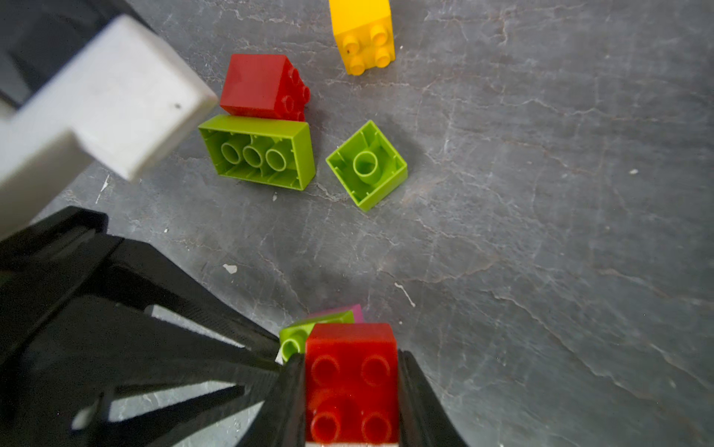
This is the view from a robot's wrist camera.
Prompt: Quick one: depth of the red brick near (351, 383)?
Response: 8.2 cm

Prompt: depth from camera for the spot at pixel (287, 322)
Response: 15.5 cm

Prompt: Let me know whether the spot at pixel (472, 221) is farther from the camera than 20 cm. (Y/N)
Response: N

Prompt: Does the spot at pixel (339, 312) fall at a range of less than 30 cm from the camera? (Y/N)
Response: Y

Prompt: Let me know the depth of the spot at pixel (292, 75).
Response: 14.6 cm

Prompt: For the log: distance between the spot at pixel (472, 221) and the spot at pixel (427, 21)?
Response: 12.1 cm

